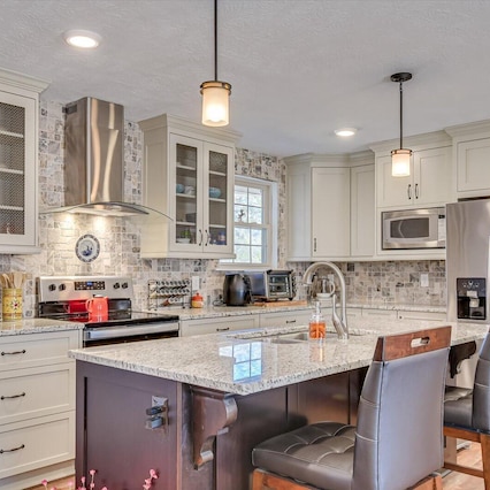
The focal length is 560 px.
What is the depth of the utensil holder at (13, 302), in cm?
341.0
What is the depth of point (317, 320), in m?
2.582
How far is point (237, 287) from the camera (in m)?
4.852
